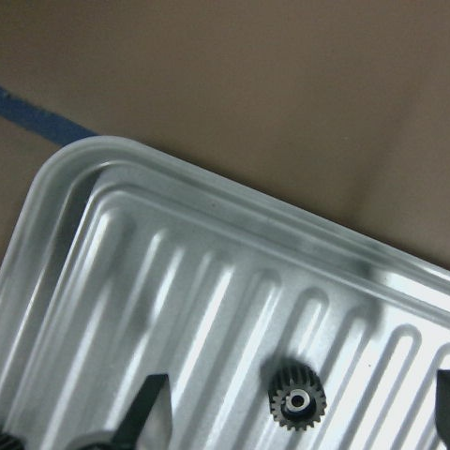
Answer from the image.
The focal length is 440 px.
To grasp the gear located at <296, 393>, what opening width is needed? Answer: 2.1cm
